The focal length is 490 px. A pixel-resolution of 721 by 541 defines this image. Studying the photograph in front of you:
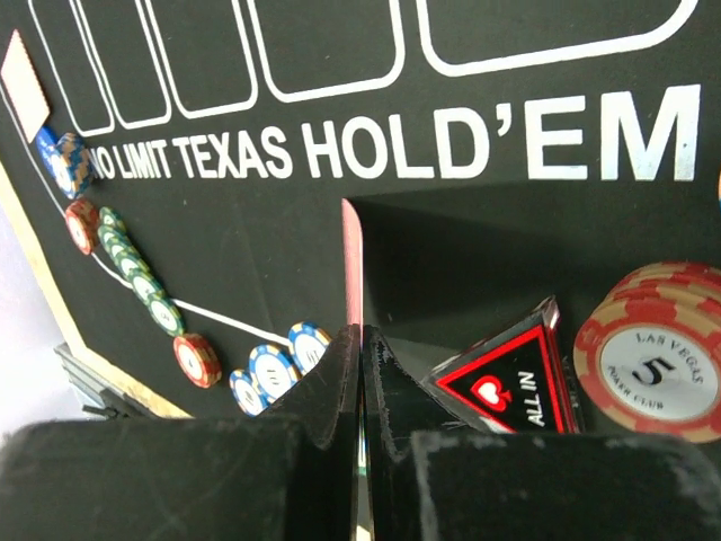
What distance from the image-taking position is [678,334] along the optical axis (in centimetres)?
11.1

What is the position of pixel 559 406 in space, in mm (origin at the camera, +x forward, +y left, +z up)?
(157, -65, -44)

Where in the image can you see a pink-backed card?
[353, 265]

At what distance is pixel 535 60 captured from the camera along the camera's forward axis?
128 millimetres

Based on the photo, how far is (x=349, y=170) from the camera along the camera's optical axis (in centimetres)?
19.0

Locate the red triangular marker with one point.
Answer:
(503, 379)

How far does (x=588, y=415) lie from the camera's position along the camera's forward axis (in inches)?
6.17

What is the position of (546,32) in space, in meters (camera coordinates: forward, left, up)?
(0.123, -0.047, 0.060)

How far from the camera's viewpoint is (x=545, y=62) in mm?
127

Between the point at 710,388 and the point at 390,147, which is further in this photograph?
the point at 390,147

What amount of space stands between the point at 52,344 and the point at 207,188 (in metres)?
0.662

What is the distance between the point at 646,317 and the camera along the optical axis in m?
0.114

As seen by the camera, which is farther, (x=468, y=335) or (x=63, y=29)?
(x=63, y=29)

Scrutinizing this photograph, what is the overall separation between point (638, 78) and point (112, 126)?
0.309m

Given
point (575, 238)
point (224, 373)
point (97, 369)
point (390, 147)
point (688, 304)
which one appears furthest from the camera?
point (97, 369)

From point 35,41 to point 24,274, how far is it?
1.616 feet

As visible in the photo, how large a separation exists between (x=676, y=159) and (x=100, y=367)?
670 millimetres

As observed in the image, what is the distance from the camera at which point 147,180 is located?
315 mm

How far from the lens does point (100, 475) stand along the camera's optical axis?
3.2 cm
